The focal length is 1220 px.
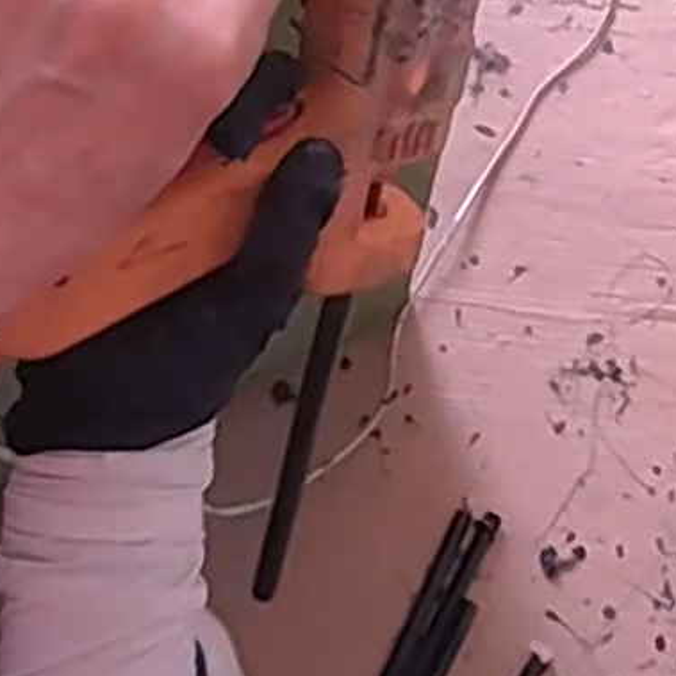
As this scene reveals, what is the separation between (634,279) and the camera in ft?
2.83

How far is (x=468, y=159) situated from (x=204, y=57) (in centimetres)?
64.1

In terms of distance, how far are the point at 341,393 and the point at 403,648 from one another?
16.4cm

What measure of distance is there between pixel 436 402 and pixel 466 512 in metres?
0.07

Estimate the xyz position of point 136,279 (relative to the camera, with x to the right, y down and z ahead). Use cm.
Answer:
(-6.1, -1.8, 36.9)

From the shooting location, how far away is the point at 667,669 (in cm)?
79.7

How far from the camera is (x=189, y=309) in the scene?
0.38 meters

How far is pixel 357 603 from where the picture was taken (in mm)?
796

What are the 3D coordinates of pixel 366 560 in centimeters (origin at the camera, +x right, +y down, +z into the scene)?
(1.8, 14.0, 80.2)

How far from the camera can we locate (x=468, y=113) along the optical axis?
0.90 metres

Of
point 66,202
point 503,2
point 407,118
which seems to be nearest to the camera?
point 66,202

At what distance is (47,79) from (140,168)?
2.9cm

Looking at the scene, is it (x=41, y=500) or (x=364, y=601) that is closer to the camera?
(x=41, y=500)

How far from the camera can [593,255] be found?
0.87 m

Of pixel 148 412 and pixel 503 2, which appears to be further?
pixel 503 2

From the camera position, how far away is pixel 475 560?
810mm

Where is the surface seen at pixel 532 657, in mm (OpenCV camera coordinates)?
(121, 196, 791)

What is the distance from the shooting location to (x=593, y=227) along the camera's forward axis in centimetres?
87.3

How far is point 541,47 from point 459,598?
0.41 metres

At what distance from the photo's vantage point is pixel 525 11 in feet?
3.00

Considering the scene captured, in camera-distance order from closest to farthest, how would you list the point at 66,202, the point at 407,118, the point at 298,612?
the point at 66,202
the point at 407,118
the point at 298,612

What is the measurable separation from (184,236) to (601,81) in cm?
61.2

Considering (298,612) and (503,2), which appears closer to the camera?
(298,612)
